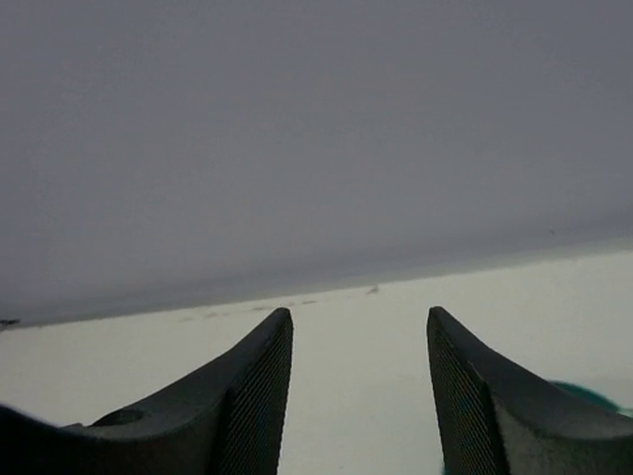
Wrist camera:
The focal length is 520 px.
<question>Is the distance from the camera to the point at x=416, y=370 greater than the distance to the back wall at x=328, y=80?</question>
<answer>yes</answer>
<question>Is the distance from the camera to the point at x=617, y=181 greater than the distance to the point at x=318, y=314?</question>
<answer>no</answer>
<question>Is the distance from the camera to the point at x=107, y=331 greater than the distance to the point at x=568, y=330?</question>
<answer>yes</answer>
